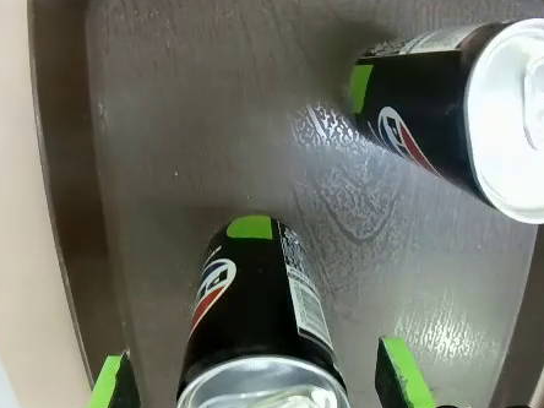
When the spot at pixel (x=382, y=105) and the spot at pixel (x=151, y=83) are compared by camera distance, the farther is the spot at pixel (x=151, y=83).
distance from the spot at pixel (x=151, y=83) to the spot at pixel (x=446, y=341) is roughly 227 millimeters
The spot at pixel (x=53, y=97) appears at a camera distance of 182 millimeters.
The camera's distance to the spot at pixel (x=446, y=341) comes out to 255 millimeters.
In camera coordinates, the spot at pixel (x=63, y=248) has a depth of 198 millimeters.
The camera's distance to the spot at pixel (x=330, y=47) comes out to 198 millimeters.
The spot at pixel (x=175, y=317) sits 238 millimeters from the camera.
